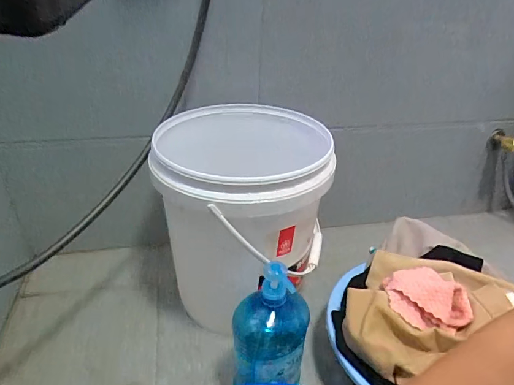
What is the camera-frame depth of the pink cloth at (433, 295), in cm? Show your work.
Edges: (386, 278), (470, 323)
Actual size parallel to the image plane ≈ 15.3 cm
Apparent size = √((470 − 386)² + (323 − 278)²) = 95 px
Focal length ≈ 370 px
Depth = focal length × actual size / apparent size = 370 × 15.3 / 95 = 59.6 cm
